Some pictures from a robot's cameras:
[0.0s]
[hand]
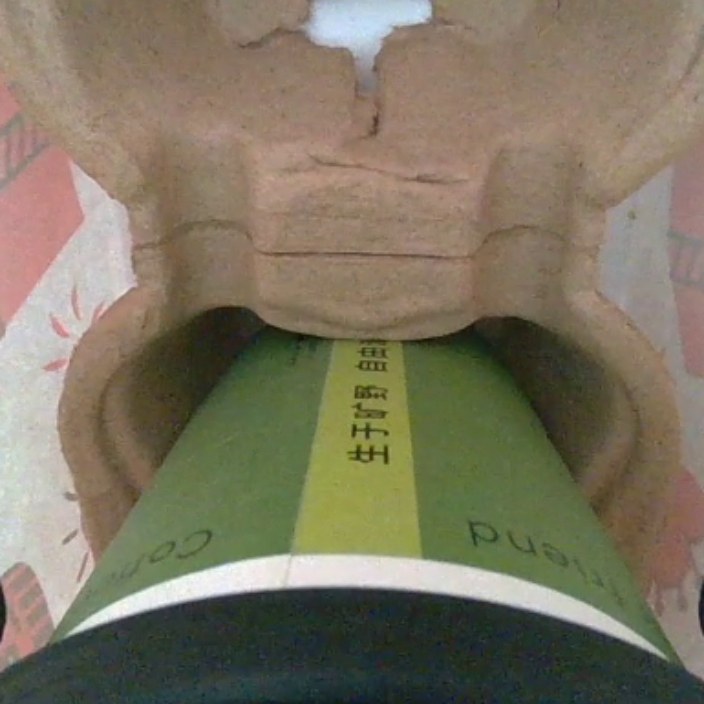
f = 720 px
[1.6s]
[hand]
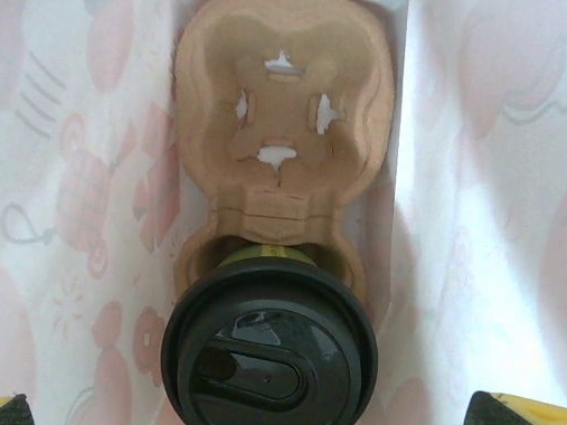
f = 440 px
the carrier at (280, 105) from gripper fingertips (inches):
8.1
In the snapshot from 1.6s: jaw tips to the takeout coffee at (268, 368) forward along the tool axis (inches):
2.5
